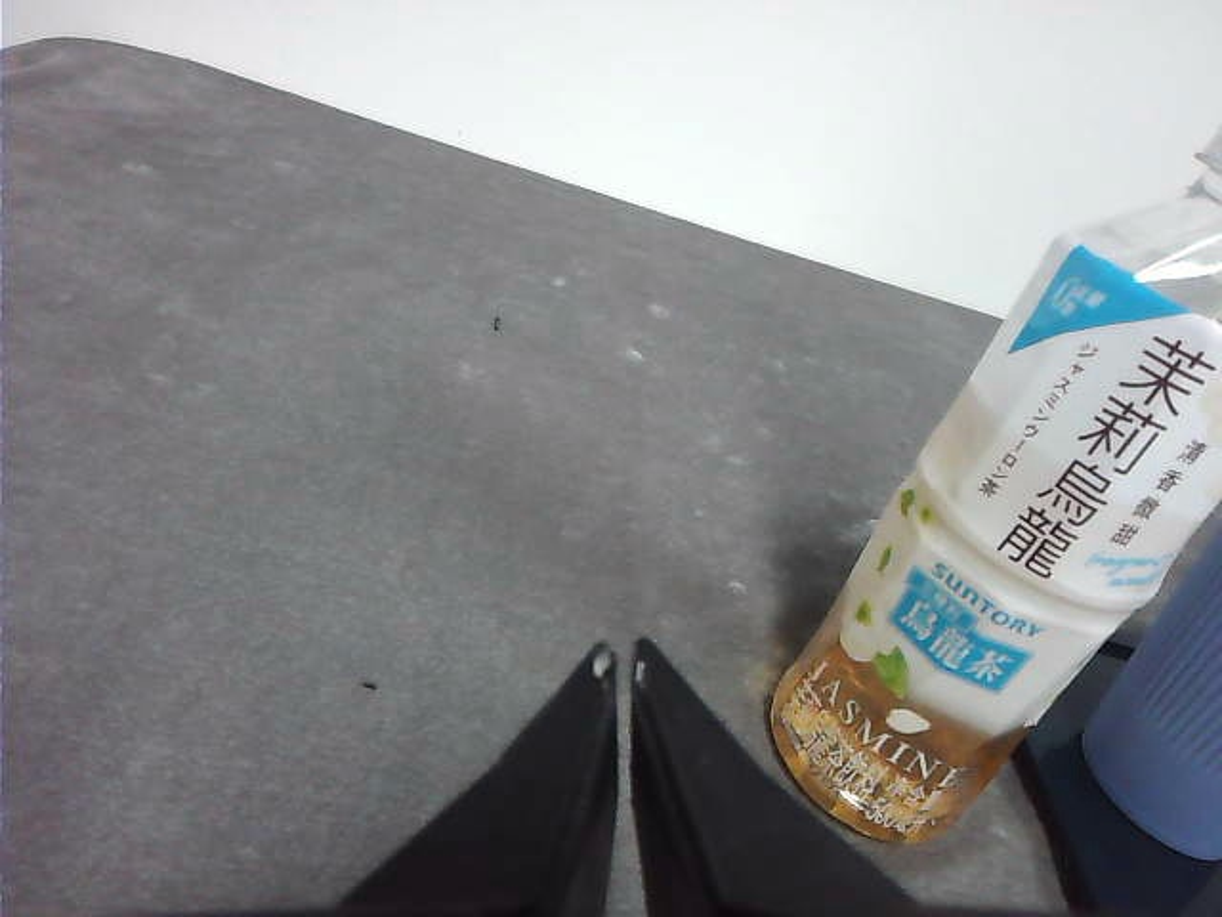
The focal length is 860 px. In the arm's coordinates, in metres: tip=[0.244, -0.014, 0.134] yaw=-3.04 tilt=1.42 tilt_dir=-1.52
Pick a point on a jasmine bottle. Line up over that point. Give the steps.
Jasmine bottle: pixel (1024, 554)
Where the gripper would land: below the image
Gap right in the image ≈ 0.100 m
Gap up in the image ≈ 0.076 m
Image right, in the arm's axes = (cos(yaw), sin(yaw)) = (cos(-3.04), sin(-3.04)) = (-0.995, -0.101)
Image up, in the arm's axes = (-sin(yaw), cos(yaw)) = (0.101, -0.995)
Move = gap right × image right + gap up × image up = 0.100 × (-0.995, -0.101) + 0.076 × (0.101, -0.995) = (-0.092, -0.086) m
Target = tip + move = (0.244, -0.014) + (-0.092, -0.086) = (0.152, -0.100) m
Length of the move = √((-0.092)² + (-0.086)²) = 0.126 m
Already lined up (within 0.02 m)? 0.126 ≥ 0.02, so no
